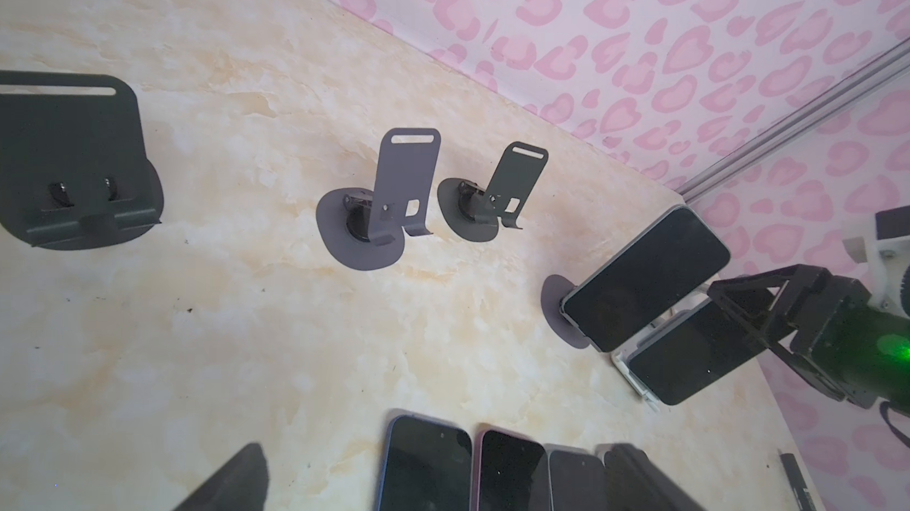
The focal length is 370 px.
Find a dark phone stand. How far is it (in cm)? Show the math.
Location: (374, 236)
Edges: (334, 257), (438, 154)
Size in the image = √((438 - 334)² + (257 - 154)²) = 146 px
Actual size ≈ 12.1 cm
Depth = focal length × actual size / size in the image = 370 × 12.1 / 146 = 30.7 cm
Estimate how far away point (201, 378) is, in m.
0.230
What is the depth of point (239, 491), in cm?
8.1
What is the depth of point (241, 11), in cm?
39.2
